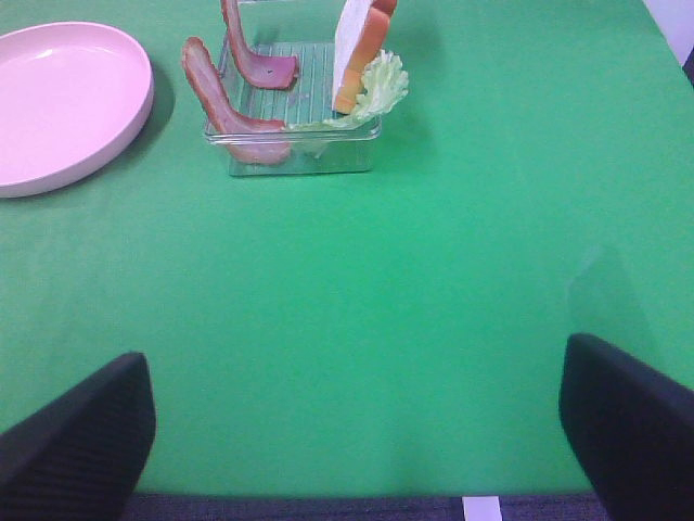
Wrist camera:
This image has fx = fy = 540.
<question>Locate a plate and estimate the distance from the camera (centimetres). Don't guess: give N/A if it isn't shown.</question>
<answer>[65, 98], 48.3 centimeters</answer>
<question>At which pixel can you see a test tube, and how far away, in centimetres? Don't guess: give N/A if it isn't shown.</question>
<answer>N/A</answer>
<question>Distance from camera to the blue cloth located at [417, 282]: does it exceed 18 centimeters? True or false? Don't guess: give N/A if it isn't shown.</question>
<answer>N/A</answer>
